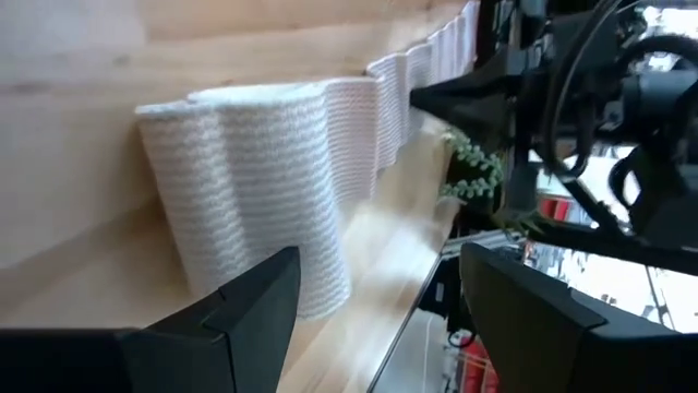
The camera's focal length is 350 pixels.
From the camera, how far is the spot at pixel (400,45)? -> I'd estimate 10.3 inches.
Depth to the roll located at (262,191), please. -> 4.4 inches from the camera.
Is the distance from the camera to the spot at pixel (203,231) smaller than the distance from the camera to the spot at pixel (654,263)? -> Yes.
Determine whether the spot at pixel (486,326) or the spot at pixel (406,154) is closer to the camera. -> It's the spot at pixel (486,326).
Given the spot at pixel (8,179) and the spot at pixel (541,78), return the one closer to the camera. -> That would be the spot at pixel (8,179).
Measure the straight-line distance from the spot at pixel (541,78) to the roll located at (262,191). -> Best guess: 8.6 inches.
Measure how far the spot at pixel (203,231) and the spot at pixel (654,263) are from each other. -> ~24.2 inches
